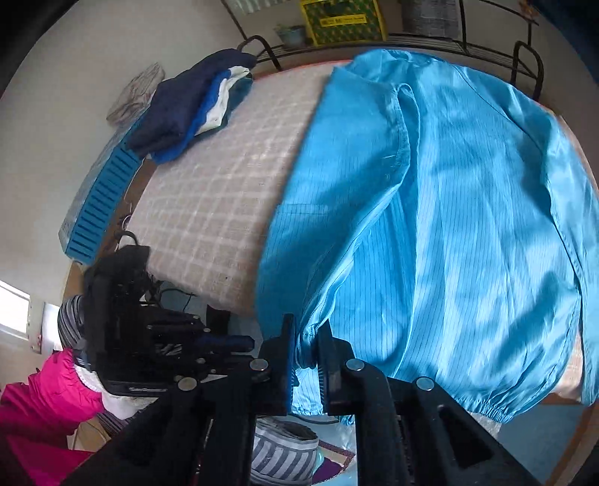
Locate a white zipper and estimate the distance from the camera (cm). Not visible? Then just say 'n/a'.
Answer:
n/a
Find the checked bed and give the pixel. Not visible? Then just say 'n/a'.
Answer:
(210, 209)
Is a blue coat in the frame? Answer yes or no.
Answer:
yes
